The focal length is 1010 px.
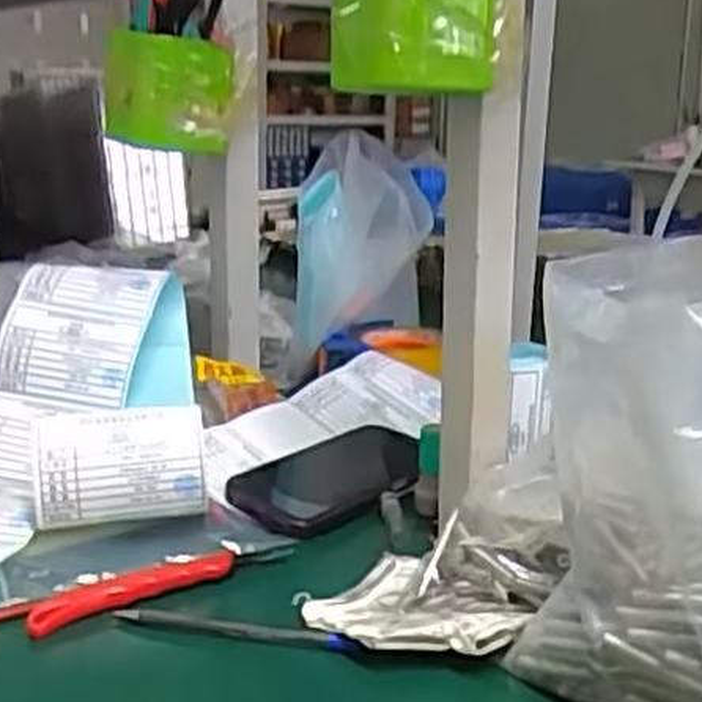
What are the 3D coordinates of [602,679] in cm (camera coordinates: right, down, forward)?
(11.5, 15.0, 46.2)

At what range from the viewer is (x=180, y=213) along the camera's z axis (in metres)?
2.130

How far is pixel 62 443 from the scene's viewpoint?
2.068ft

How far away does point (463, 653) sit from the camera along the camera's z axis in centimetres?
51.1

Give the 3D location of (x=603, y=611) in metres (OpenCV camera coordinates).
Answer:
(0.113, 0.117, 0.452)

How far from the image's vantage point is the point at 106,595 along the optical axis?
22.72 inches

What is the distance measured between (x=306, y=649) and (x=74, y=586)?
14.4 cm

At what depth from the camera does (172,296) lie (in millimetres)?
831

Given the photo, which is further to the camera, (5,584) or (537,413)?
(537,413)

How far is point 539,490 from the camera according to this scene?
57.1 cm

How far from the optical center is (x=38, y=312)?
78.4cm

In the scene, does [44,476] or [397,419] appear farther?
[397,419]

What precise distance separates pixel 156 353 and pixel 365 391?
0.183 metres

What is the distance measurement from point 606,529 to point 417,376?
463mm

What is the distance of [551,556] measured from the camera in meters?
0.563

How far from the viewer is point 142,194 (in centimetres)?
213.8

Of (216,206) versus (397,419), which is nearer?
(397,419)

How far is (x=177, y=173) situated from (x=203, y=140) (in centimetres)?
131.6

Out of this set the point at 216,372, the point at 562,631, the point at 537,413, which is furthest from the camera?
the point at 216,372

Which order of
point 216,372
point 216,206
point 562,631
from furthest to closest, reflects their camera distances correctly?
1. point 216,206
2. point 216,372
3. point 562,631

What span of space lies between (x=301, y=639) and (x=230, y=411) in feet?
1.069

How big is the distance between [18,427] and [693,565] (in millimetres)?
487

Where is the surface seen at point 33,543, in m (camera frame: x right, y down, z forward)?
(-0.199, 0.121, 0.649)
